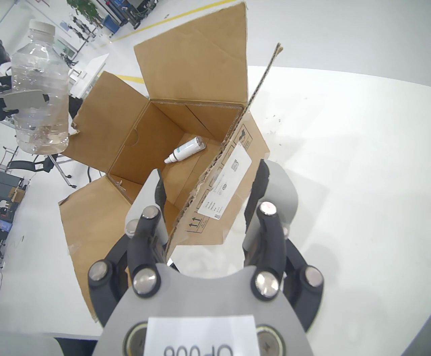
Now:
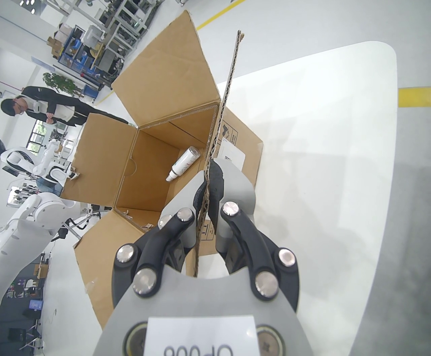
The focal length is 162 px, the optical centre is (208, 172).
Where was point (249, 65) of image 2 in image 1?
[298, 57]
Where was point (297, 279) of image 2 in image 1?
on the gripper
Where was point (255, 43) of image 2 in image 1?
[313, 34]
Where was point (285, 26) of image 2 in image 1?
[351, 30]
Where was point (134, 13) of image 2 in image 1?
out of view
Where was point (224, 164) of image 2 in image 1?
moved
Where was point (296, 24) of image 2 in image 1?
[363, 33]
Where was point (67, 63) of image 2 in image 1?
out of view
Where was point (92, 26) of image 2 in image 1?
out of view
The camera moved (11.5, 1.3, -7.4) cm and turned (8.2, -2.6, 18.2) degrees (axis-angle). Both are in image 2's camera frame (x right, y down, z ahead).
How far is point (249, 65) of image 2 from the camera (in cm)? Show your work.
In image 1: (298, 57)
Lens distortion: too large to triangulate
Depth ≈ 137.7 cm
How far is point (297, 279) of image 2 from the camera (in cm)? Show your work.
In image 1: it moves with the camera, so can't triangulate
Depth ≈ 6.1 cm
